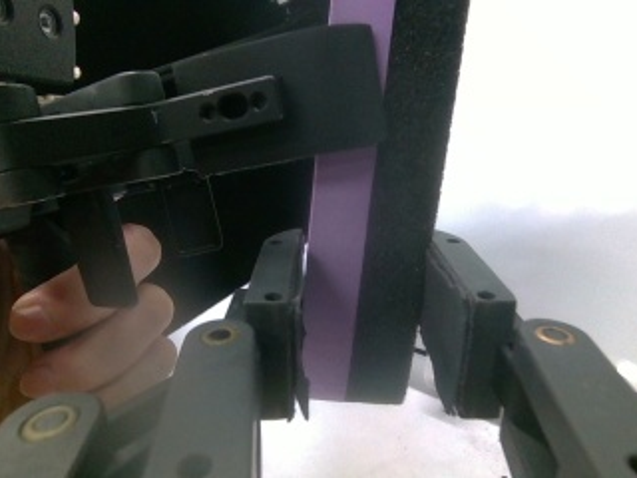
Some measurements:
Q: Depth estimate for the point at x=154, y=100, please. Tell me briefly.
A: Approximately 85 mm.
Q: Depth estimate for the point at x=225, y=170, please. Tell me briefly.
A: Approximately 88 mm.
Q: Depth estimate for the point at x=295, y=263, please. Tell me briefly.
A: Approximately 87 mm.
